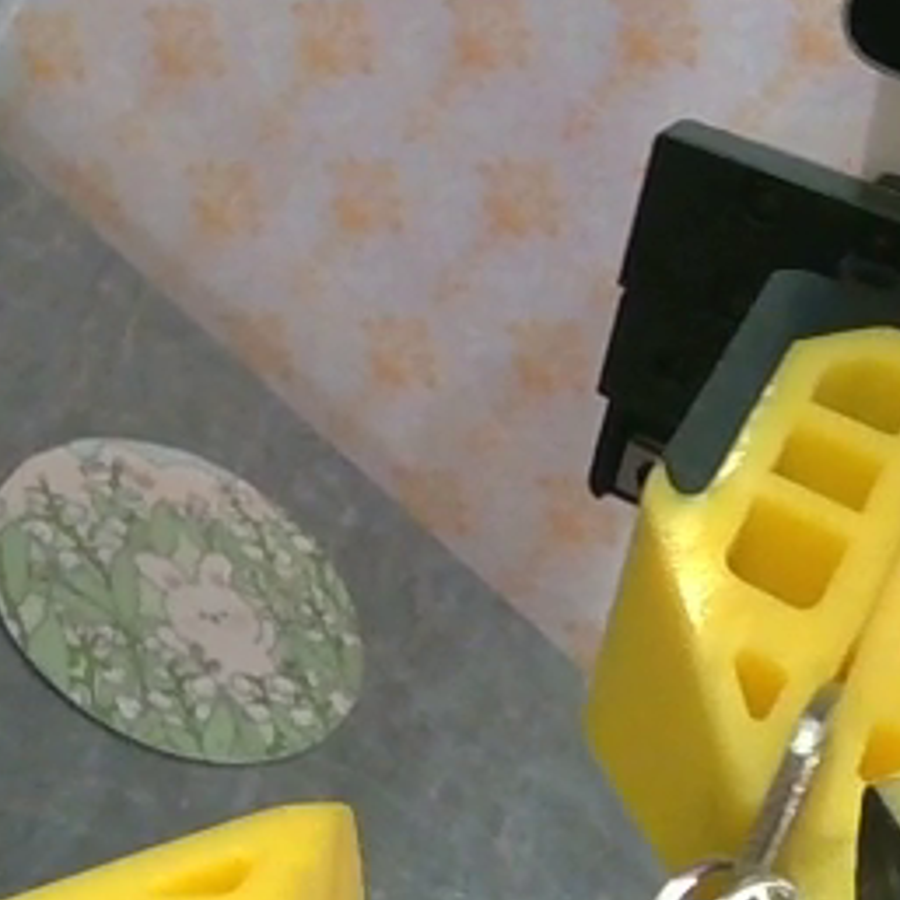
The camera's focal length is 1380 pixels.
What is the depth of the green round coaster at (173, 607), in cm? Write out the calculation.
True size ≈ 17.8 cm
Edge pixels: (11, 477), (334, 729)
Size in pixels = √((334 - 11)² + (729 - 477)²) = 410 px
Depth = focal length · true size / size in pixels = 1380 · 17.8 / 410 = 59.9 cm
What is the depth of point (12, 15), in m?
0.836
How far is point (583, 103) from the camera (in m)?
0.759
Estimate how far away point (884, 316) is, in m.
0.160
